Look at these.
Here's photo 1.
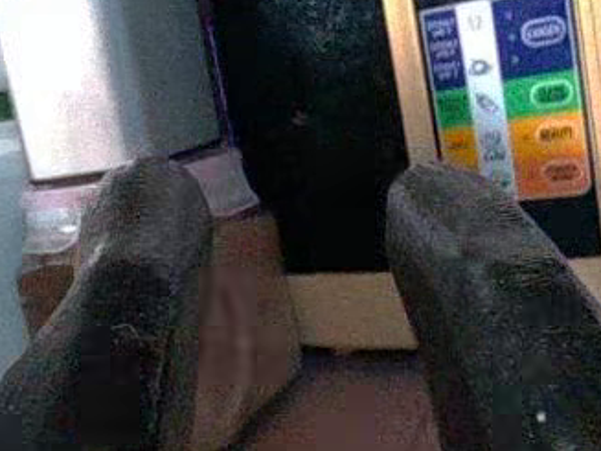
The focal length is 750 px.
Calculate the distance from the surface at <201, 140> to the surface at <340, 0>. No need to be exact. 10 cm
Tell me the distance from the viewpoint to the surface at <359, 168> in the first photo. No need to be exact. 39 cm
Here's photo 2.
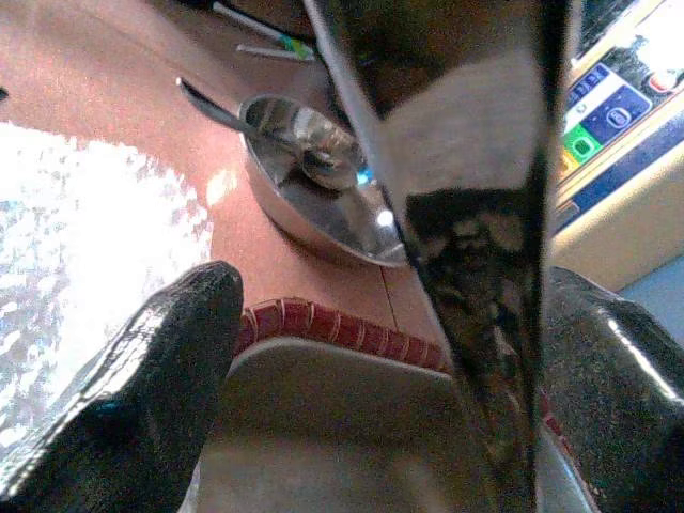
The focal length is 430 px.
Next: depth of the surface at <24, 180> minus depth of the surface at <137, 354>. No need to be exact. 9 cm
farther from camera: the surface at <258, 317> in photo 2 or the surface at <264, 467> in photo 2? The surface at <264, 467> in photo 2
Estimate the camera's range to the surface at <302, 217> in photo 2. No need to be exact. 25 cm
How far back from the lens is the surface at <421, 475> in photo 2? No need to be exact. 38 cm
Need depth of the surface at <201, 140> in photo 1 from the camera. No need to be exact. 39 cm
